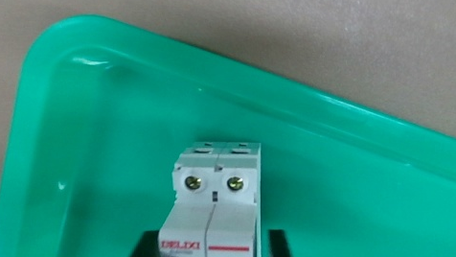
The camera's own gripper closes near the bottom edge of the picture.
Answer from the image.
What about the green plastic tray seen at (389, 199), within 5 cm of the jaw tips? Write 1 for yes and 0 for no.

0

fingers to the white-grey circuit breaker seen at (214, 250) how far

My estimate: 1.1 in.

